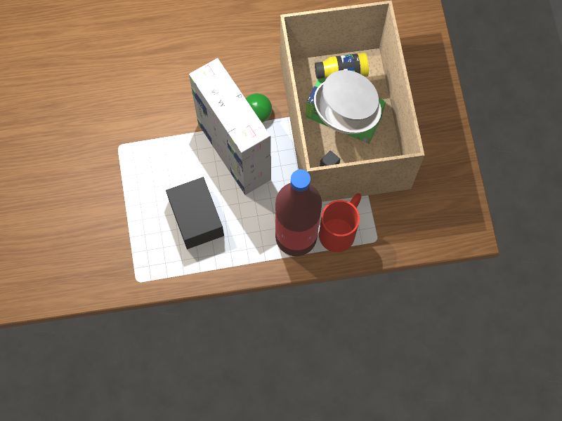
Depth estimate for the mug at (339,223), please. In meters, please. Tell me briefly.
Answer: 1.74 m or so.
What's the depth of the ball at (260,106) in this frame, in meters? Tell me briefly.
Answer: Roughly 1.76 m from the viewpoint.
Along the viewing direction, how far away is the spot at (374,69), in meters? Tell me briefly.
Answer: Approximately 1.84 m.
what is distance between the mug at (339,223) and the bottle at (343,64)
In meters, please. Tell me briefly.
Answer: Approximately 0.29 m.
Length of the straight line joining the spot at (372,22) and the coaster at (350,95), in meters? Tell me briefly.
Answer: Best guess: 0.16 m.
